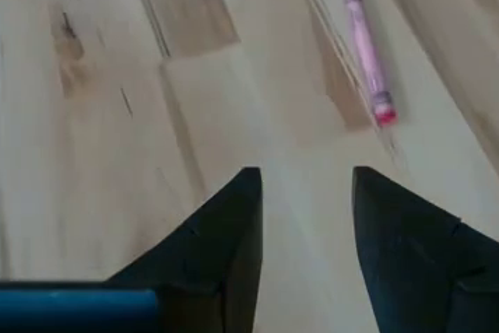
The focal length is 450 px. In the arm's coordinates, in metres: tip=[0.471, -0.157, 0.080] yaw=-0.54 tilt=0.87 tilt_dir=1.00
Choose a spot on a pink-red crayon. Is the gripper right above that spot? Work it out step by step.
Pink-red crayon: pixel (380, 95)
Going straight down, the gripper lands at: (289, 262)
Error right in the image ≈ 0.044 m
Error up in the image ≈ 0.076 m
Image right, in the arm's axes = (cos(yaw), sin(yaw)) = (cos(-0.54), sin(-0.54)) = (0.858, -0.514)
Image up, in the arm's axes = (-sin(yaw), cos(yaw)) = (0.514, 0.858)
Move = error right · image right + error up · image up = 0.044 · (0.858, -0.514) + 0.076 · (0.514, 0.858) = (0.077, 0.043) m
Goal = tip + move = (0.471, -0.157) + (0.077, 0.043) = (0.548, -0.114) m
Distance to move = √(0.077² + 0.043²) = 0.088 m
Lined up (within 0.02 m)? 0.088 ≥ 0.02, so no
